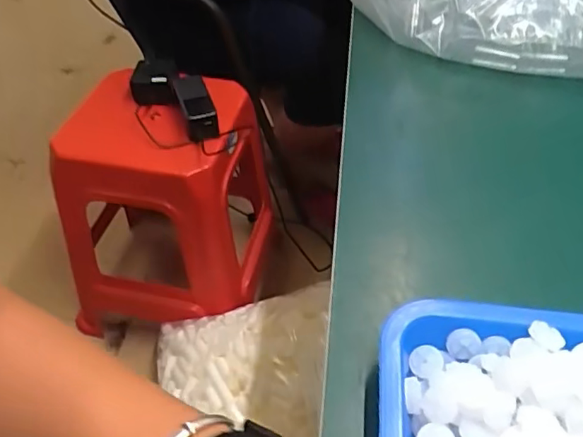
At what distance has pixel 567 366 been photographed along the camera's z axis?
310 mm

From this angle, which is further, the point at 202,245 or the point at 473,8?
the point at 202,245

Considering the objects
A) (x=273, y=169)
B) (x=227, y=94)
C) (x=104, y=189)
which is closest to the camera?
(x=104, y=189)

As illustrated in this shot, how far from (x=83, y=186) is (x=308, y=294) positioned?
44.0cm

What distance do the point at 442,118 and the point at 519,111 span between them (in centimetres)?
7.9

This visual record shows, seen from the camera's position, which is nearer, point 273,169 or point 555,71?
point 555,71

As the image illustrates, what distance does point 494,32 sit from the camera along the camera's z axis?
2.031 feet

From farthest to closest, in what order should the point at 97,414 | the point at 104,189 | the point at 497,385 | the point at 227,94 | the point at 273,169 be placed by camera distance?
1. the point at 273,169
2. the point at 227,94
3. the point at 104,189
4. the point at 497,385
5. the point at 97,414

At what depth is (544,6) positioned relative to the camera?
24.40 inches

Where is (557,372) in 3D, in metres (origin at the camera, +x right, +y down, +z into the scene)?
(0.149, 0.087, 0.309)

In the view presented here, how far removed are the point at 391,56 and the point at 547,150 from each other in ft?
0.693

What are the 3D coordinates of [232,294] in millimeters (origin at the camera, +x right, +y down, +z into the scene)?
(-122, 159, 1148)

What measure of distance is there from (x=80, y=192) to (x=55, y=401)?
2.551 feet

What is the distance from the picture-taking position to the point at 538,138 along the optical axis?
0.538m

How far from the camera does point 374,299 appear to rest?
1.358 feet

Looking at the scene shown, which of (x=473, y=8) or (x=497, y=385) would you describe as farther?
(x=473, y=8)

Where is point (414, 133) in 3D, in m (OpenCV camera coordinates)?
(0.125, -0.087, 0.559)

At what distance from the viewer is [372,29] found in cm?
67.9

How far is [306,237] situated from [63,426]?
1211 mm

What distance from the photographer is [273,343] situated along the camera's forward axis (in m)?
0.964

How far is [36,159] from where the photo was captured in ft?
5.855

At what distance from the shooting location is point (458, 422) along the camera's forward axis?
0.308m
